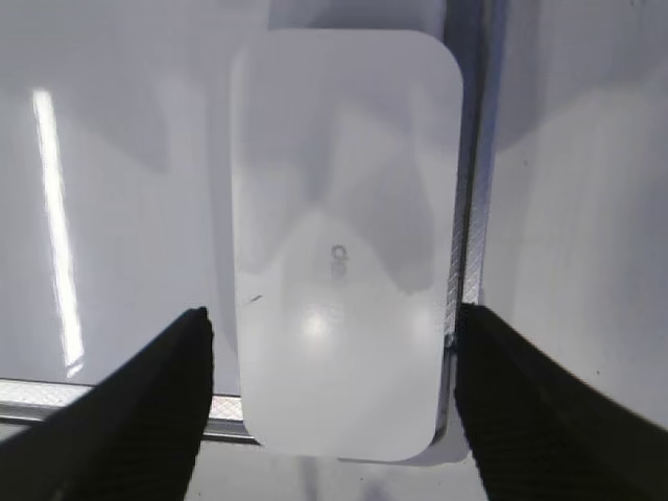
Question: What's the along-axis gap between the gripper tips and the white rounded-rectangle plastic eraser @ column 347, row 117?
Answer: approx. 4 centimetres

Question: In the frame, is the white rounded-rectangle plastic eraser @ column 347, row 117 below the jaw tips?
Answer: no

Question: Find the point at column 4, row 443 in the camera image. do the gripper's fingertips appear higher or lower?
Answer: higher

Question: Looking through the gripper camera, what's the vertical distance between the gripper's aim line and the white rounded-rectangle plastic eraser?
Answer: up: 4 centimetres

